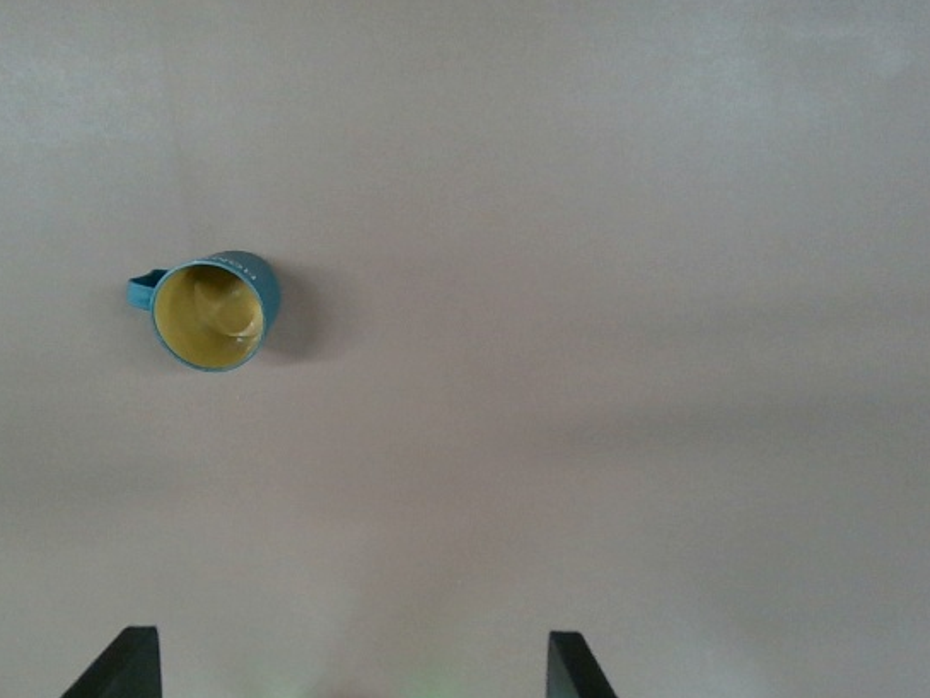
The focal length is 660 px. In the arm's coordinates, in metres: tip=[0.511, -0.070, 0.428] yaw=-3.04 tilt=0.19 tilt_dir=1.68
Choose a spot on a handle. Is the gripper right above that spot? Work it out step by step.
Handle: pixel (139, 287)
Where the gripper would land: (384, 323)
Error right in the image ≈ -0.176 m
Error up in the image ≈ 0.044 m
Image right, in the arm's axes = (cos(yaw), sin(yaw)) = (cos(-3.04), sin(-3.04)) = (-0.995, -0.101)
Image up, in the arm's axes = (-sin(yaw), cos(yaw)) = (0.101, -0.995)
Move = error right × image right + error up × image up = -0.176 × (-0.995, -0.101) + 0.044 × (0.101, -0.995) = (0.180, -0.026) m
New position = tip + move = (0.511, -0.070) + (0.180, -0.026) = (0.691, -0.096) m
Distance to move = √(0.180² + (-0.026)²) = 0.182 m
Lined up (within 0.02 m)? 0.182 ≥ 0.02, so no
